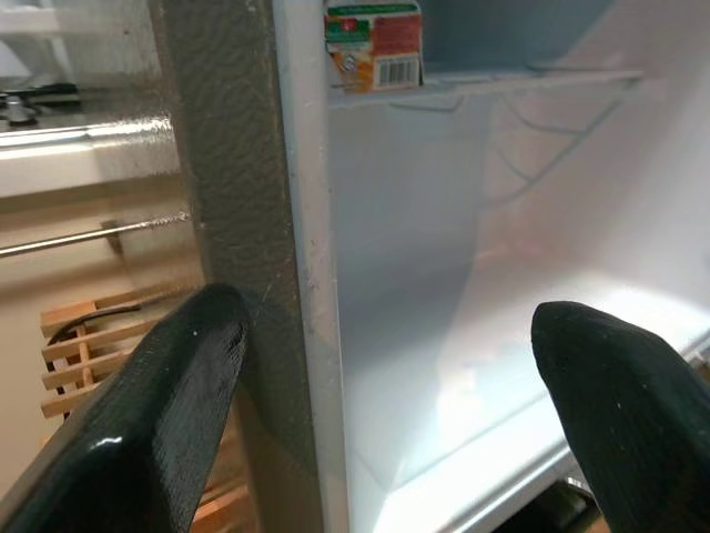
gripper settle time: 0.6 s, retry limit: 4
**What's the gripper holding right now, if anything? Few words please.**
Nothing, the jaws are open

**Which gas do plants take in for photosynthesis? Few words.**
Carbon dioxide

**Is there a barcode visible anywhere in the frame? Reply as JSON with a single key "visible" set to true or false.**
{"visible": true}

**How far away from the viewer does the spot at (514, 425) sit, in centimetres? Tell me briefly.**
Roughly 28.1 cm.

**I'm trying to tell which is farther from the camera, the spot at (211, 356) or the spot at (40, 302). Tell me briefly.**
The spot at (40, 302), it's more distant.

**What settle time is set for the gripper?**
The gripper settle time is set to 0.6 s.

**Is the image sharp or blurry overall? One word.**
Blurry

